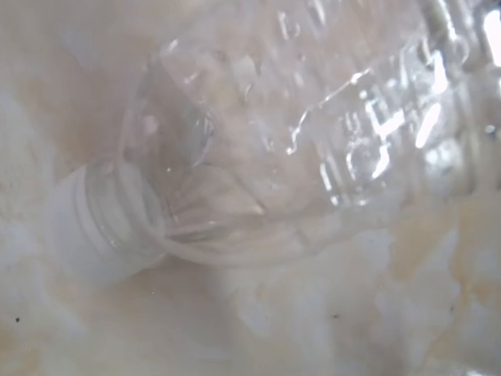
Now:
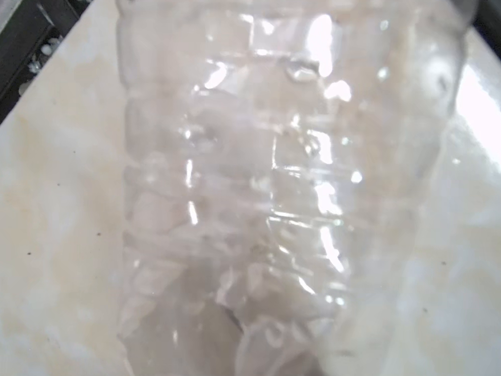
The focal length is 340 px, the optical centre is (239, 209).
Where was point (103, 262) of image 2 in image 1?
[59, 13]
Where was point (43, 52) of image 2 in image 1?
out of view
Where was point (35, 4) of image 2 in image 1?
out of view
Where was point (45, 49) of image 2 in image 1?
out of view
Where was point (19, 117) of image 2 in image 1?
out of view
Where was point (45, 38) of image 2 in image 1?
out of view
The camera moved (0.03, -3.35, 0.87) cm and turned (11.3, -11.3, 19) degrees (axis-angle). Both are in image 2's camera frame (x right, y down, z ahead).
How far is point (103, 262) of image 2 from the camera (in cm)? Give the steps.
In image 1: (59, 13)
Lens distortion: small, but non-square pixels can throw off triangulation
Depth: about 11.4 cm
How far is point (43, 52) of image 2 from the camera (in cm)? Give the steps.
In image 1: out of view, so can't triangulate
Depth: about 13.7 cm
